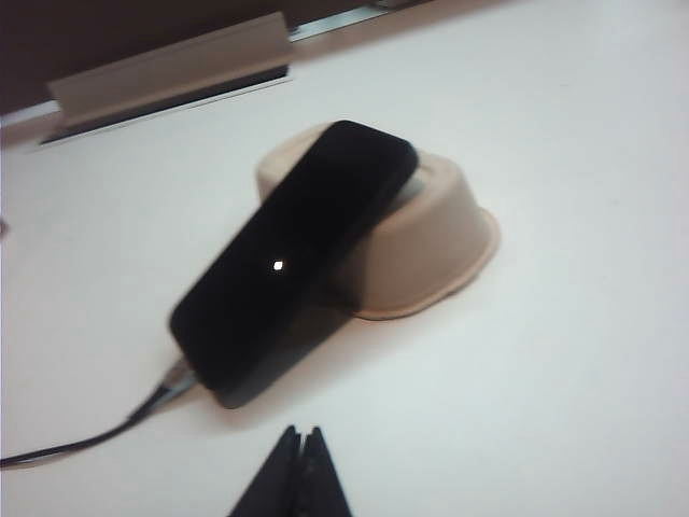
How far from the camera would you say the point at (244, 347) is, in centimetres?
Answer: 25
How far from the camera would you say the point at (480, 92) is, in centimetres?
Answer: 45
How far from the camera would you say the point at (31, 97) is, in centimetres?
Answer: 77
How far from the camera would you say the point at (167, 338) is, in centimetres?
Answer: 31
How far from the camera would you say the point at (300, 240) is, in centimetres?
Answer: 26
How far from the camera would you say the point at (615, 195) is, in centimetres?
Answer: 30
